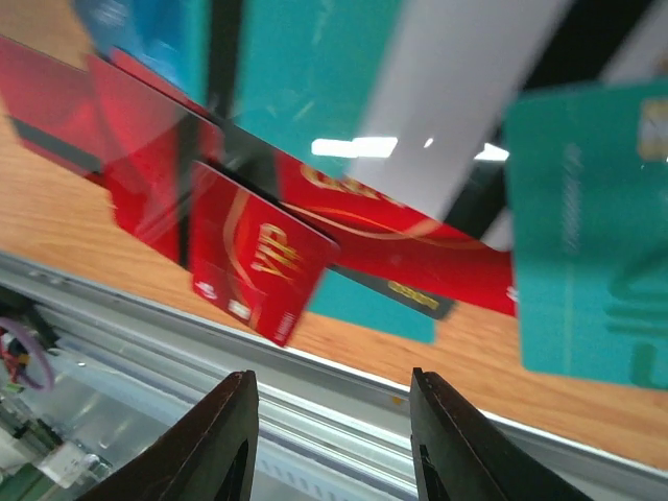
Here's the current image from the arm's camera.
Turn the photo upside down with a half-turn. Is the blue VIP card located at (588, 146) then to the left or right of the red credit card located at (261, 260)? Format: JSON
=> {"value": "left"}
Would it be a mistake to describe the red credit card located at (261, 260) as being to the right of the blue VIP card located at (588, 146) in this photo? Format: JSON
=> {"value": "yes"}
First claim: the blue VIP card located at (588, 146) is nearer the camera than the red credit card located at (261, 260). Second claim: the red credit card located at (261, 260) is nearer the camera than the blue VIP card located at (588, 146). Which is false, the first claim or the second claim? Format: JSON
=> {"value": "the second claim"}
